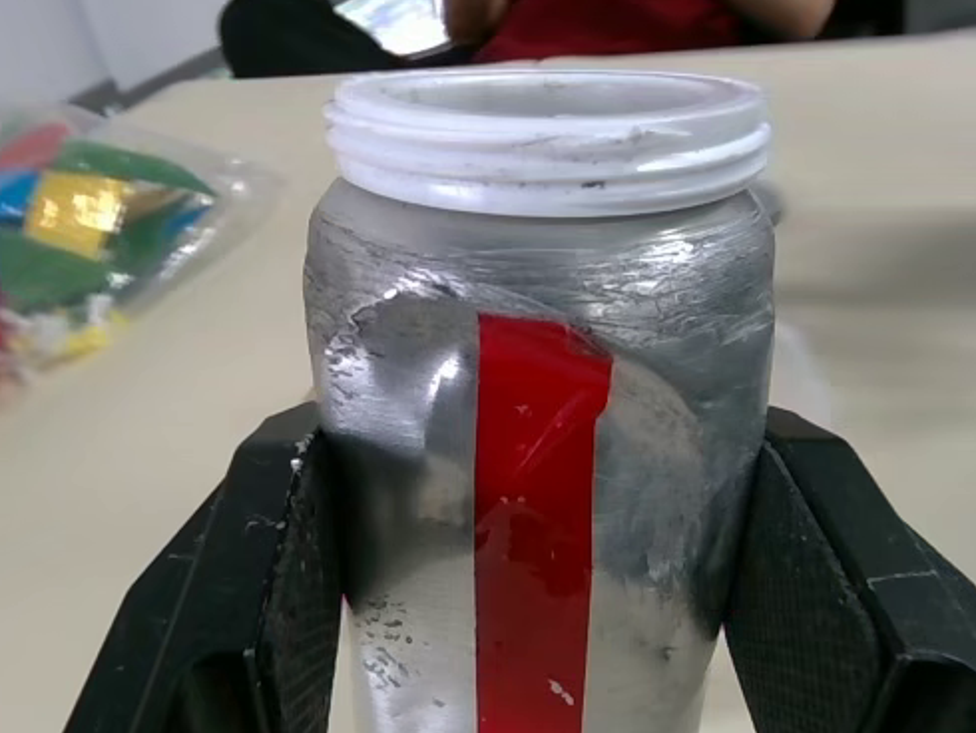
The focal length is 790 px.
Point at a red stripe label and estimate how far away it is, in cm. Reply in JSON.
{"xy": [542, 379], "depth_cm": 6.8}
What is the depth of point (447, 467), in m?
0.073
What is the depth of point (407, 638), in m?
0.082
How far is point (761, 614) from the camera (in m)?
0.076
